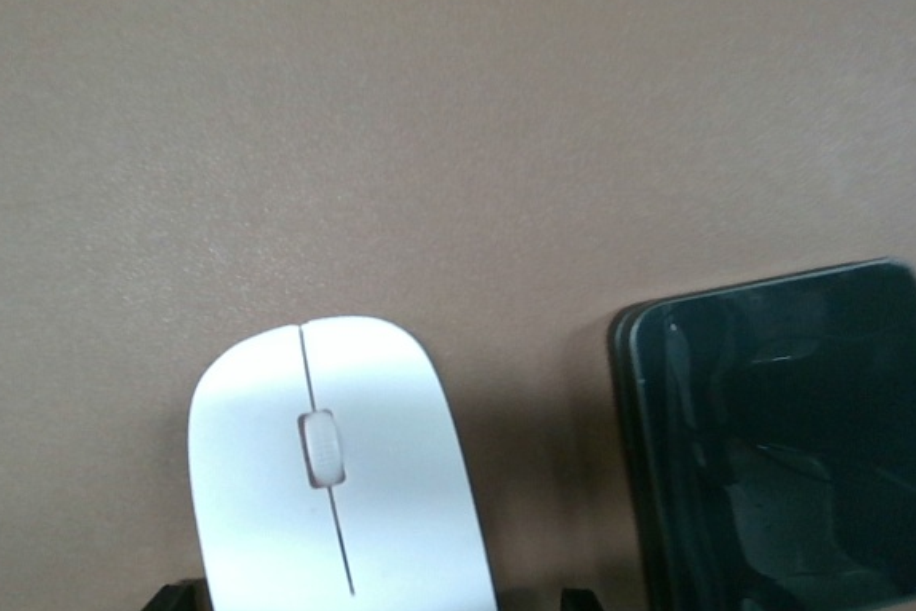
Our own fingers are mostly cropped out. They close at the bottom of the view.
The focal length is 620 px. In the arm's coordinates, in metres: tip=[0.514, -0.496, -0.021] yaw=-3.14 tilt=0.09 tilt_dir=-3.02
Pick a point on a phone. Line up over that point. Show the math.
Phone: at (773, 449)
Spot straight below the gripper: (379, 602)
Offset right in the picture ≈ 0.090 m
Offset up in the picture ≈ 0.044 m
Picture right, in the arm's axes = (cos(yaw), sin(yaw)) = (cos(-3.14), sin(-3.14)) = (-1.000, -0.002)
Picture up, in the arm's axes = (-sin(yaw), cos(yaw)) = (0.002, -1.000)
Move = offset right × picture right + offset up × picture up = 0.090 × (-1.000, -0.002) + 0.044 × (0.002, -1.000) = (-0.090, -0.044) m
New position = tip + move = (0.514, -0.496) + (-0.090, -0.044) = (0.424, -0.540) m
Distance to move = √((-0.090)² + (-0.044)²) = 0.100 m
Lined up already (within 0.02 m)? 0.100 ≥ 0.02, so no
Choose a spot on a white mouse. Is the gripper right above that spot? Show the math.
White mouse: at (343, 528)
Spot straight below the gripper: (379, 602)
Offset right in the picture ≈ -0.008 m
Offset up in the picture ≈ 0.031 m
Picture right, in the arm's axes = (cos(yaw), sin(yaw)) = (cos(-3.14), sin(-3.14)) = (-1.000, -0.002)
Picture up, in the arm's axes = (-sin(yaw), cos(yaw)) = (0.002, -1.000)
Move = offset right × picture right + offset up × picture up = -0.008 × (-1.000, -0.002) + 0.031 × (0.002, -1.000) = (0.008, -0.031) m
New position = tip + move = (0.514, -0.496) + (0.008, -0.031) = (0.522, -0.527) m
Distance to move = √(0.008² + (-0.031)²) = 0.032 m
Lined up (within 0.02 m)? 0.032 ≥ 0.02, so no
